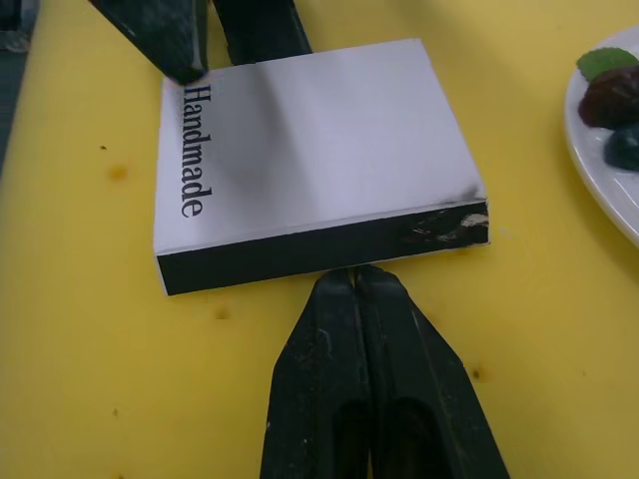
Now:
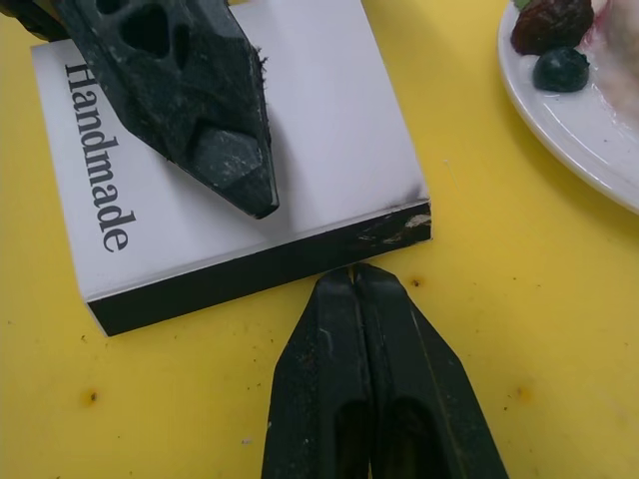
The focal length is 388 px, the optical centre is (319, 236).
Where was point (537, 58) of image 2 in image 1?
[610, 133]
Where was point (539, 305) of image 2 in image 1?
[615, 411]
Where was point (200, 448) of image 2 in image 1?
out of view
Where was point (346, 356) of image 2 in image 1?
on the gripper
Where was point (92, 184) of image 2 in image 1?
moved
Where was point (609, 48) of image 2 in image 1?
out of view
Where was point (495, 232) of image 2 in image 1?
[562, 319]
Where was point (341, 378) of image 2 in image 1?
on the gripper
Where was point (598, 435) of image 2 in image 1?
out of view
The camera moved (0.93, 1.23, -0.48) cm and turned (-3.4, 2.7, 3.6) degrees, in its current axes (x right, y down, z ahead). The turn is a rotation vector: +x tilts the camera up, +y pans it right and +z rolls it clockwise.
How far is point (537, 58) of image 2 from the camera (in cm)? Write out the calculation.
Same point in image 1: (610, 133)
Lens distortion: small
With the camera's turn undone = (610, 133) rotated by (3.4, -2.7, -3.6) degrees = (580, 94)
Disparity in x = 580 − 537 = 43 px
Pixels from centre = 580 − 319 = 261 px
Depth = (focal length × move right − pixels from centre × move ahead) / disparity = (388 × 0.93 − 261 × (-0.48)) / 43 = (360.84 − (-125.28)) / 43 = 486.12 / 43 = 11.3 cm
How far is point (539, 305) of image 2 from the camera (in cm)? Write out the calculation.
Same point in image 1: (615, 411)
Lens distortion: small
With the camera's turn undone = (615, 411) rotated by (3.4, -2.7, -3.6) degrees = (590, 362)
Disparity in y = 362 − 305 = 57 px
Pixels from centre = 362 − 236 = 126 px
Depth = (focal length × move down − pixels from centre × move ahead) / disparity = (388 × 1.23 − 126 × (-0.48)) / 57 = (477.24 − (-60.48)) / 57 = 537.72 / 57 = 9.4 cm
